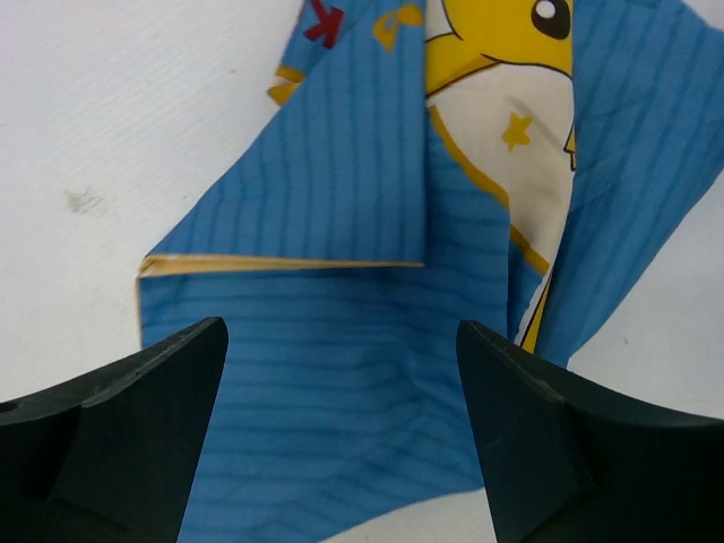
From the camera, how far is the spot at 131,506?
0.088m from the camera.

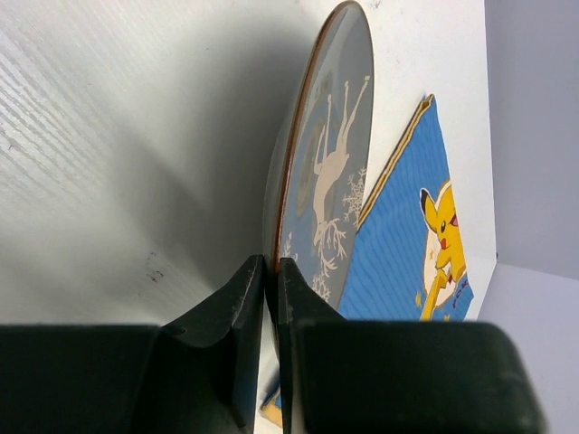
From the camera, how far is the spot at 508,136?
0.676m from the camera.

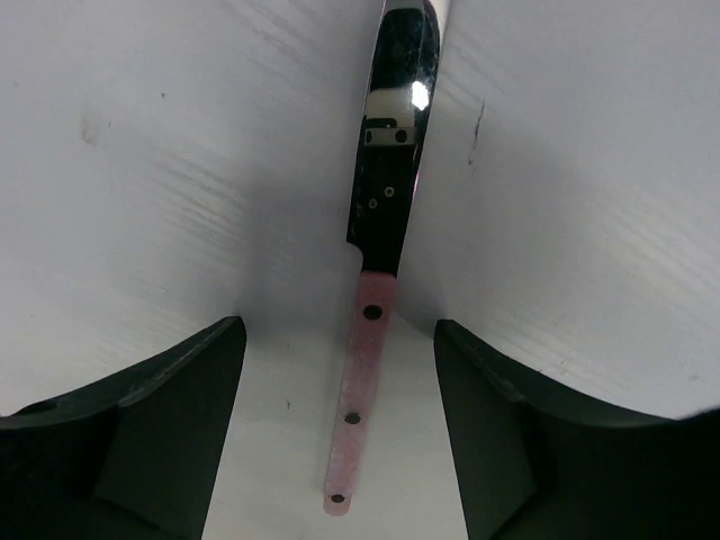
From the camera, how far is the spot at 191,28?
0.110m from the camera.

